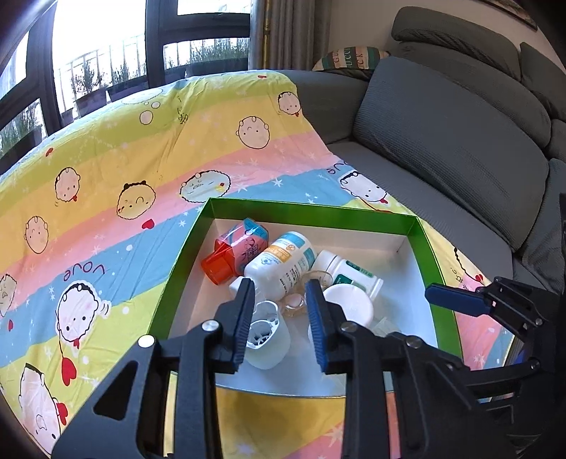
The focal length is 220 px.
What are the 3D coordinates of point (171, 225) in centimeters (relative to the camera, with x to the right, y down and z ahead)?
(-18.5, -1.0, 32.2)

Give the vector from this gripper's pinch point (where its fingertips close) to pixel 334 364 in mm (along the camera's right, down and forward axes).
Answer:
(18, 14, -64)

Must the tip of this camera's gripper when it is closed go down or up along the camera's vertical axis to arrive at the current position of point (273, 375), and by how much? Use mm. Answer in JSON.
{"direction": "down", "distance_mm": 107}

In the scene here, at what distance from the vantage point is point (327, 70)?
0.709 metres

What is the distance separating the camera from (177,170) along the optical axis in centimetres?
41.2

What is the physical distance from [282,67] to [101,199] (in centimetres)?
99.2

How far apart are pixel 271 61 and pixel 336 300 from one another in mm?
1079

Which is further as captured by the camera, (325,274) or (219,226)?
(219,226)

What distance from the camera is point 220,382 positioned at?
0.170 m

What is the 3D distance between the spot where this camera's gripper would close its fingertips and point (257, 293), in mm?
78

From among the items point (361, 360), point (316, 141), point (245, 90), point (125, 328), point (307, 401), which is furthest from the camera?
point (316, 141)

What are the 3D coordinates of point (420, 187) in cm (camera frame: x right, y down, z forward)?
(36.8, -11.8, 49.7)

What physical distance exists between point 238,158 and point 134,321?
37.4 cm

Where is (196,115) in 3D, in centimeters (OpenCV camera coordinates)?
(-19.3, -25.6, 40.1)

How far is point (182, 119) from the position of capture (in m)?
0.391

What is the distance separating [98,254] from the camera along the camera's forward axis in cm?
26.6

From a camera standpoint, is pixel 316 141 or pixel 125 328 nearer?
pixel 125 328

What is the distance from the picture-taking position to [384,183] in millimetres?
482

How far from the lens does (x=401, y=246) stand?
282 millimetres

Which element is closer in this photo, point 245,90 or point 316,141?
point 245,90

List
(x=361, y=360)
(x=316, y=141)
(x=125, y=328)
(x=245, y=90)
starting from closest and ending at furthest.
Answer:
(x=361, y=360), (x=125, y=328), (x=245, y=90), (x=316, y=141)

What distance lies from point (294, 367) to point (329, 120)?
0.666 m

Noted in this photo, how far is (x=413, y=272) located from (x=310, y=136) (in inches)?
16.25

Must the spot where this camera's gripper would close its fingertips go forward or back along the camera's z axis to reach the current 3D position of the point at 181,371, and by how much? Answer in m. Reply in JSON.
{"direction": "back", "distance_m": 0.079}

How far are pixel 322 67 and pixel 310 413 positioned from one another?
1.039 m

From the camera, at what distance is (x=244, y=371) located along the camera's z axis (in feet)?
0.593

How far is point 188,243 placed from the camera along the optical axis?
21.1 cm
